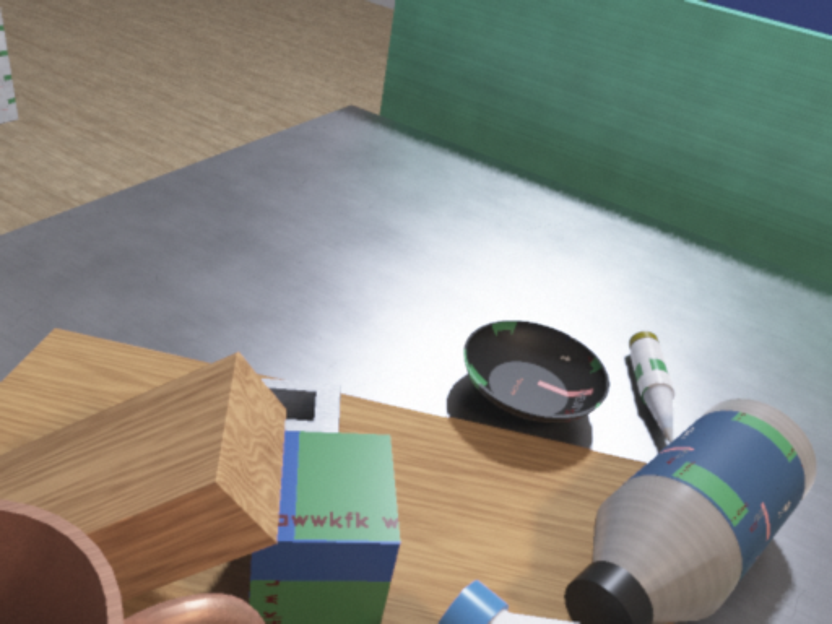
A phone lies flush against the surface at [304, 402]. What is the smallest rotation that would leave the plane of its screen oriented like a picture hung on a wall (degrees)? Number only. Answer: 0
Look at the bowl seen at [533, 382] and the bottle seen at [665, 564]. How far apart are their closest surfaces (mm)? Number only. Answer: 41
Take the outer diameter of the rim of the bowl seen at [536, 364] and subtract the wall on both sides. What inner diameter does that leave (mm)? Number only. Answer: 80
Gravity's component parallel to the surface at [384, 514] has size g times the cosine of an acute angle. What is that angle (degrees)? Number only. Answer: 90
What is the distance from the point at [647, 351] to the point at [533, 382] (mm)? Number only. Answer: 78
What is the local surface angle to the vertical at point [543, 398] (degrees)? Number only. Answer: 90
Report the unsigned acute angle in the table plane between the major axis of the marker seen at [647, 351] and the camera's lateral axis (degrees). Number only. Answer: 84
